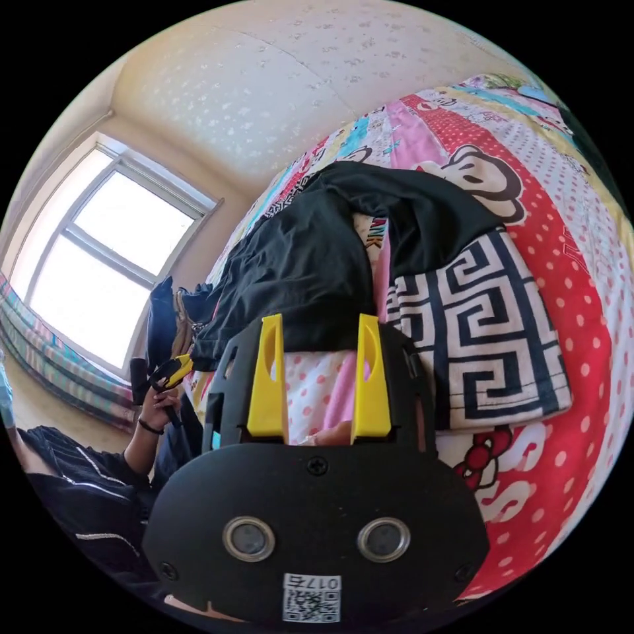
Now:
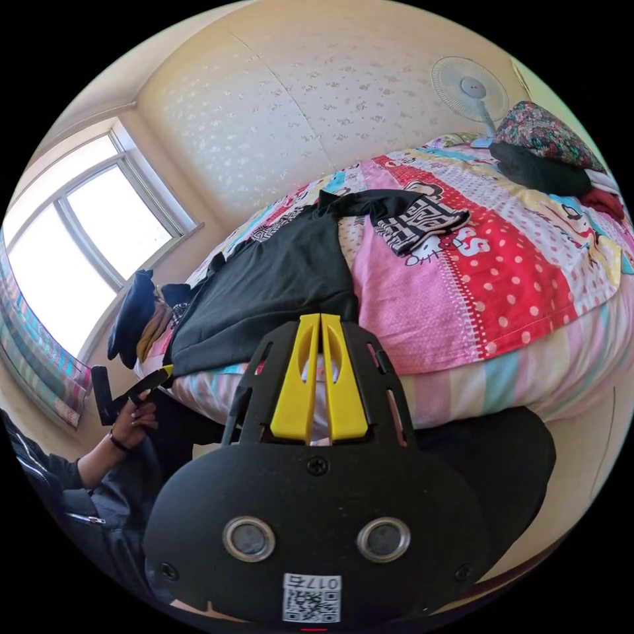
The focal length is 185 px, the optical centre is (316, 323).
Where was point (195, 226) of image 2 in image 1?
[215, 203]
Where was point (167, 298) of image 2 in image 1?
[187, 310]
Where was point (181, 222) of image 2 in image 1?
[200, 202]
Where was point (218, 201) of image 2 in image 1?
[233, 172]
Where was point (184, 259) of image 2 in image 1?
[210, 241]
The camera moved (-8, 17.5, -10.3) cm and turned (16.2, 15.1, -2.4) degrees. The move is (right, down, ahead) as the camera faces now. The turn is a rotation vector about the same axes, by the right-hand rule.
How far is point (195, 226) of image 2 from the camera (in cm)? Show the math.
In image 1: (215, 203)
Lens distortion: too large to triangulate
Depth ≈ 141.3 cm
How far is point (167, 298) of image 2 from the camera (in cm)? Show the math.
In image 1: (187, 310)
Lens distortion: too large to triangulate
Depth ≈ 55.0 cm
